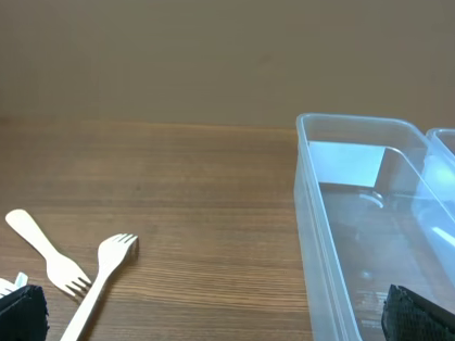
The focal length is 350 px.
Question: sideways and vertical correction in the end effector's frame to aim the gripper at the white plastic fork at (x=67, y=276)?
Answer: Left: 13.2 cm / down: 14.3 cm.

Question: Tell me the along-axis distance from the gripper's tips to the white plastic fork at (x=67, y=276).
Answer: ~17.0 cm.

